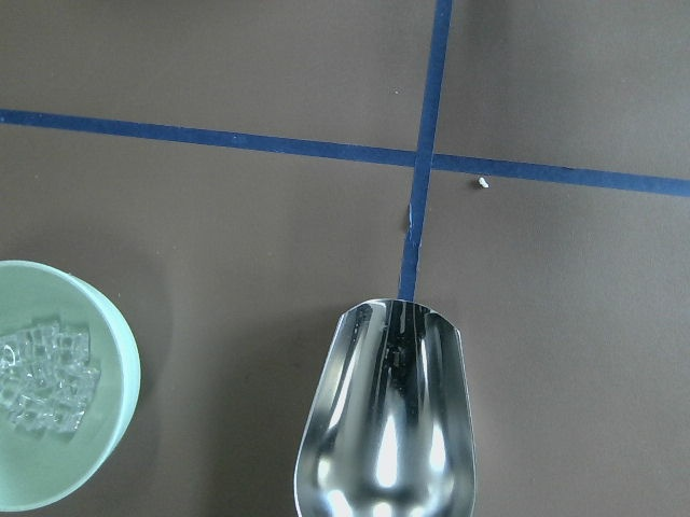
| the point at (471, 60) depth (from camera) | 31.6 centimetres |
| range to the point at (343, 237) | 31.8 centimetres |
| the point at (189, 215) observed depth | 32.7 centimetres |
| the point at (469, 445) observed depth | 28.5 centimetres |
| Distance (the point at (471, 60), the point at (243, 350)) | 23.5 centimetres |
